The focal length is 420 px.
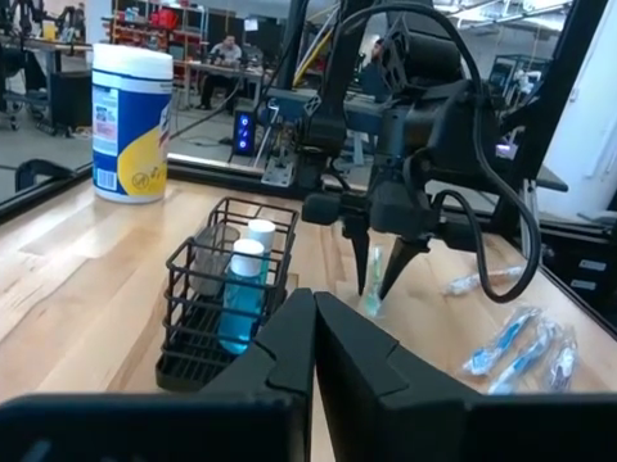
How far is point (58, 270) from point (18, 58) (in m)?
4.032

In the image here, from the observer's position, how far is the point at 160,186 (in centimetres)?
62.7

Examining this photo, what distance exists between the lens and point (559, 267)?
2.623ft

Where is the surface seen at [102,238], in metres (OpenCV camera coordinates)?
(-0.253, 0.009, 0.489)

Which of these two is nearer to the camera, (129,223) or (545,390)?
(545,390)

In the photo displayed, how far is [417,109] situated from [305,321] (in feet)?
1.127

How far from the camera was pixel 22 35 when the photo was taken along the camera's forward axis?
10.700 ft

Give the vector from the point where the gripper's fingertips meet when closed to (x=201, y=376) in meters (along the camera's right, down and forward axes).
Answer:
(-0.081, 0.088, 0.193)

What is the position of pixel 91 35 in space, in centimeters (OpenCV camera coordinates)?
(-201.9, -182.8, 371.7)

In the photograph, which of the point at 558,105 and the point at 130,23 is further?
the point at 130,23

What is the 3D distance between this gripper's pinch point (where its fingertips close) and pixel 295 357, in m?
0.040

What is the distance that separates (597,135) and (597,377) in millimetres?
3412

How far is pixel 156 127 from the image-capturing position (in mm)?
582

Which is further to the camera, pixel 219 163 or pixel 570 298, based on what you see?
pixel 219 163

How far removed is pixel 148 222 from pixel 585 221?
805 mm

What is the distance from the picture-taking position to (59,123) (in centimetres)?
333.8

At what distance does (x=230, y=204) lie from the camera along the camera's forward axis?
66.9 centimetres

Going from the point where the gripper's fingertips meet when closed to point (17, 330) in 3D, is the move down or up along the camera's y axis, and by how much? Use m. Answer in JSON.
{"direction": "down", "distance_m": 0.062}

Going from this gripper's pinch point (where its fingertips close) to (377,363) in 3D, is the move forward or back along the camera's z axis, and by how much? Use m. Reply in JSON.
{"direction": "back", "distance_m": 0.042}

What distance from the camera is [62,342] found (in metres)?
0.321

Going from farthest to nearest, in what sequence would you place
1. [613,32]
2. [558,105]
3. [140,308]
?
[613,32], [558,105], [140,308]

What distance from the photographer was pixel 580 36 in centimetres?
67.9

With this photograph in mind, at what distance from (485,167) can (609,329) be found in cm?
32.3

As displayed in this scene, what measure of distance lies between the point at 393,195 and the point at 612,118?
3491mm

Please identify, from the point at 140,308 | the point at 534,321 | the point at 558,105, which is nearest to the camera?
the point at 140,308

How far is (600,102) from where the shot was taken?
3.172m

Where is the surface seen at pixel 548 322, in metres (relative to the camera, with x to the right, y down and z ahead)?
(0.277, 0.107, 0.504)
